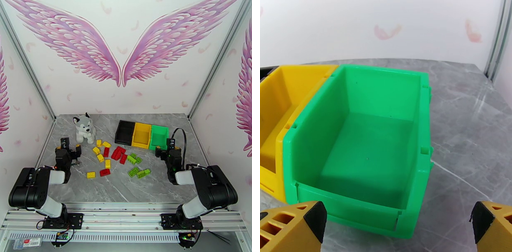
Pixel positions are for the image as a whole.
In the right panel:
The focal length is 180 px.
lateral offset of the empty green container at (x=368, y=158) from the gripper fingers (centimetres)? The lateral shift required before the jaws line up with the empty green container at (x=368, y=158) is 4 cm to the left.
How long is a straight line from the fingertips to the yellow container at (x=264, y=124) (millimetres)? The gap from the gripper tips to the yellow container at (x=264, y=124) is around 240 mm.
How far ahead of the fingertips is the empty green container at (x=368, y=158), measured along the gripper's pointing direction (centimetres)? In the pointing direction, the distance still to close between the jaws and the empty green container at (x=368, y=158) is 11 cm.
